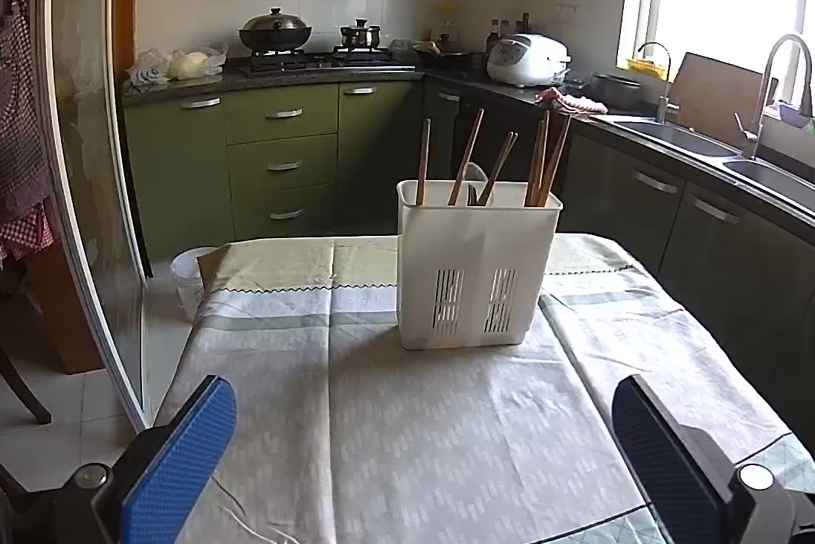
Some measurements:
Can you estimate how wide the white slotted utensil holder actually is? 13.6 cm
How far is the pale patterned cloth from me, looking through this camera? 35.6 cm
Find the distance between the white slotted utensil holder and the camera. 40.6 cm
